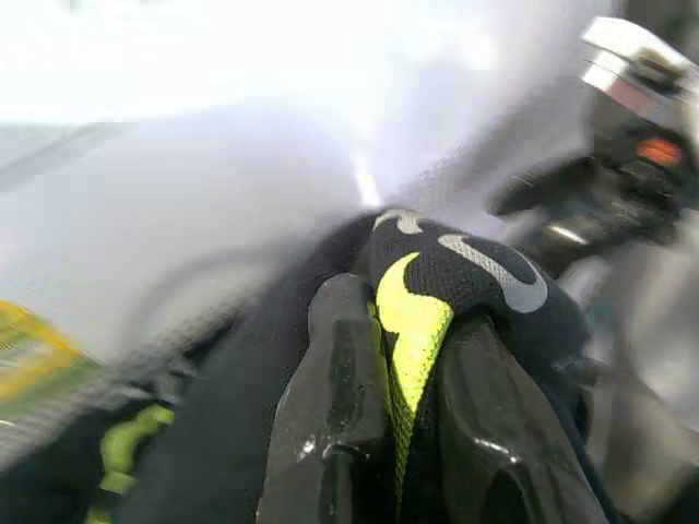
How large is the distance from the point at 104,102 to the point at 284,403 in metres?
0.177

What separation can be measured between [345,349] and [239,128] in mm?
170

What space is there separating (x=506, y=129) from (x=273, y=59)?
19.0 cm

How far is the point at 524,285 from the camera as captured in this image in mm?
83

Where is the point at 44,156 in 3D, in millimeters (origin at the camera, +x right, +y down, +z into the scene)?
(-125, -41, 178)

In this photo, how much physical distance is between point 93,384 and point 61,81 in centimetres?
15.5

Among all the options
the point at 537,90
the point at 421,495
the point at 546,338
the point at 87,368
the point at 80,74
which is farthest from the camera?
the point at 537,90

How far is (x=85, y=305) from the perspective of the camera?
215 mm

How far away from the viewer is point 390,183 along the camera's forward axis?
27.9cm

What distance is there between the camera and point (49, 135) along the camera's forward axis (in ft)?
0.580

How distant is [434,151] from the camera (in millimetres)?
289

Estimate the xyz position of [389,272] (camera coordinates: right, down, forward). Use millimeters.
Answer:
(7, 2, 83)

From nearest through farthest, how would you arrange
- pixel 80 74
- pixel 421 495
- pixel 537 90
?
pixel 421 495, pixel 80 74, pixel 537 90

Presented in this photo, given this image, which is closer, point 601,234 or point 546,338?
point 546,338

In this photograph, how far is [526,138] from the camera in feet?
1.156

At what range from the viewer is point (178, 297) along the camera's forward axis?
9.37 inches

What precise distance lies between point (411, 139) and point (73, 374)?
0.759ft

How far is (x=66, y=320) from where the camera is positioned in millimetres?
215

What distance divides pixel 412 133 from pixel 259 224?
10.9 centimetres

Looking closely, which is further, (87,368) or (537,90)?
(537,90)

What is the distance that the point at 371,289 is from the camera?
0.283 feet

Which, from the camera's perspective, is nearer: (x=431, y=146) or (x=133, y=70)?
(x=133, y=70)

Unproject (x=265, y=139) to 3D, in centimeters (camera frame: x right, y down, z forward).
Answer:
(-4.3, -5.9, 21.8)
